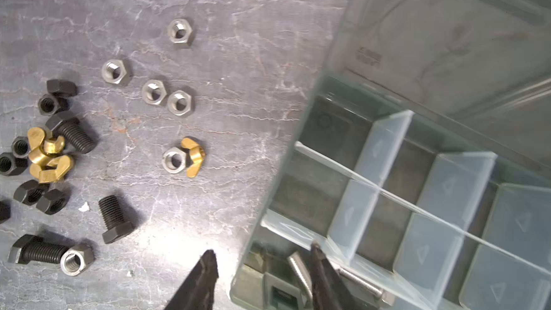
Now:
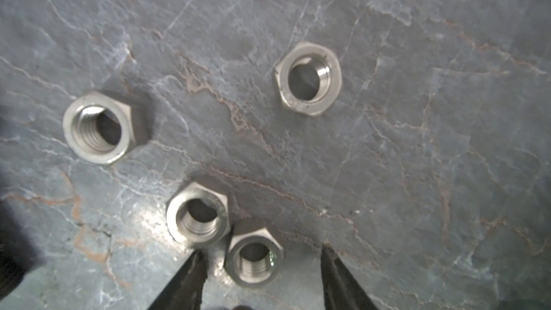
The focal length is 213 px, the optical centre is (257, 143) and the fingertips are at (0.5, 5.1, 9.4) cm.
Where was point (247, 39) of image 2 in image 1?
[159, 29]
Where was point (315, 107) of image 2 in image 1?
[183, 39]
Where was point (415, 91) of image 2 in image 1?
[227, 24]
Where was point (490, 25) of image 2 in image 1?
out of view
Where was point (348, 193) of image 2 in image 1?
[215, 72]
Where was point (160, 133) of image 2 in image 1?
[136, 72]
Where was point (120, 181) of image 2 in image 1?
[125, 96]
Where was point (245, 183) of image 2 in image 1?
[172, 81]
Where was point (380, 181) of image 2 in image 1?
[227, 63]
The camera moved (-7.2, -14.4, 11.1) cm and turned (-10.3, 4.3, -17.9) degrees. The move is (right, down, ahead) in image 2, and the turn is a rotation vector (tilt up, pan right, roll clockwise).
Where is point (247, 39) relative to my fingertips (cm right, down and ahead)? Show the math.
In image 1: (159, 29)
Lens distortion: small, but non-square pixels can throw off triangulation
Depth by eye ≈ 8.5 cm
Right of the camera ≈ -0.4 cm
Down from the camera ≈ -3.9 cm
From the fingertips = (right, down, depth) - fingertips = (-0.4, -3.9, 8.5) - (0.5, 5.1, 9.4) = (-0.9, -9.0, -0.9) cm
Would the fingertips close on that exact spot? no
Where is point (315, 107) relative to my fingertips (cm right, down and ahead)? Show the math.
In image 1: (183, 39)
Lens distortion: small, but non-square pixels can throw off triangulation
Depth by eye ≈ 7.9 cm
Right of the camera = (x - centre x) × depth / focal length = (315 - 257) × 7.9 / 213 = 2.2 cm
Down from the camera = (y - centre y) × depth / focal length = (107 - 143) × 7.9 / 213 = -1.3 cm
From the fingertips = (right, down, depth) - fingertips = (2.2, -1.3, 7.9) - (0.5, 5.1, 9.4) = (1.7, -6.4, -1.5) cm
Would the fingertips close on that exact spot? no
